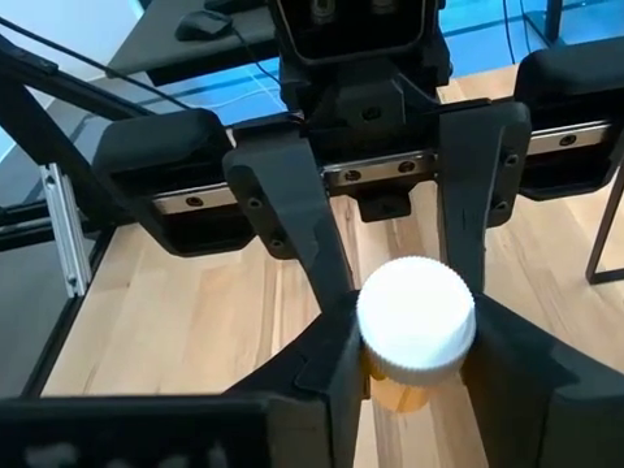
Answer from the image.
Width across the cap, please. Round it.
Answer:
The width across the cap works out to 1 in.
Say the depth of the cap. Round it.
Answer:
Seen from the camera, the cap lies at a depth of 4 in.
